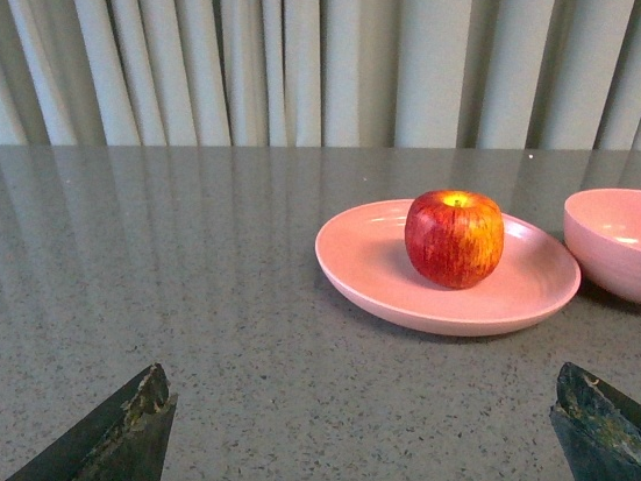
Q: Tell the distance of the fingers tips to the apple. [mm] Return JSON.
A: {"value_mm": 231}
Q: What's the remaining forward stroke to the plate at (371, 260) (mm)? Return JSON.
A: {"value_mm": 258}
